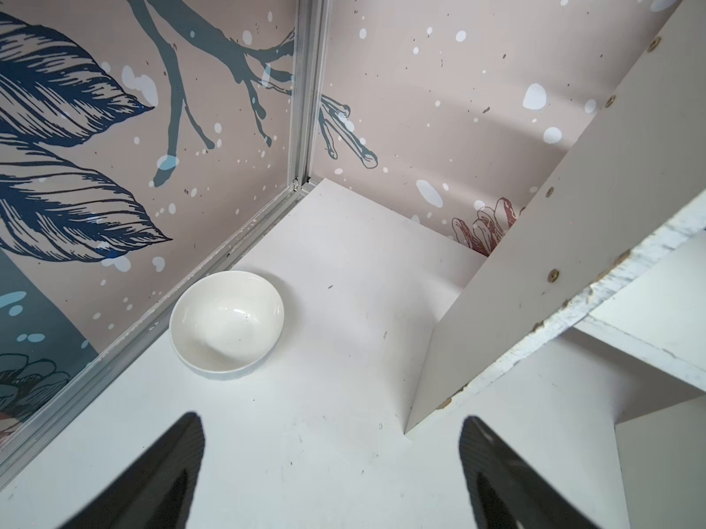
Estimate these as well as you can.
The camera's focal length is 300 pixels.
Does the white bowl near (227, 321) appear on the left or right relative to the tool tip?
left
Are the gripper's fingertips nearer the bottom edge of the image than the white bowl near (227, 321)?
yes
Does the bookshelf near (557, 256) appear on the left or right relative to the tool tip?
right
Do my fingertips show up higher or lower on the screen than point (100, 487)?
higher
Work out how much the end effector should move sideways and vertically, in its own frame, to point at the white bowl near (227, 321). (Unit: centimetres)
13.2 cm to the left; 14.3 cm down
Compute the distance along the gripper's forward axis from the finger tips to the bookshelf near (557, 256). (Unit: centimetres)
about 9.6 cm
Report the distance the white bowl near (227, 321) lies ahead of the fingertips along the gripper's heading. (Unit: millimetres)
about 233 mm
